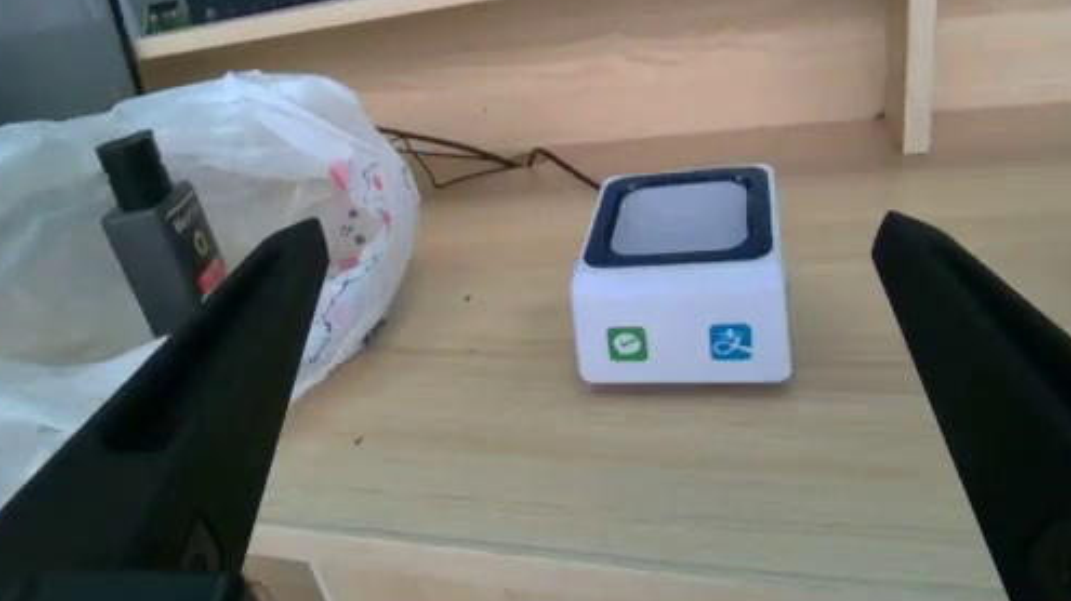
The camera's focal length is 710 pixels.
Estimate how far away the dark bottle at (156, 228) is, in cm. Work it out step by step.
True size ≈ 5.7 cm
Endpoints: (113, 249), (201, 208)
Apparent size = sqrt((201 - 113)^2 + (249 - 208)^2) = 97 px
Distance from the camera = focal length * true size / apparent size = 710 * 5.7 / 97 = 41.7 cm
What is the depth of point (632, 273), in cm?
31.9
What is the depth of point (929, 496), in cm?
25.4
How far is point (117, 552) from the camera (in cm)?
6.3
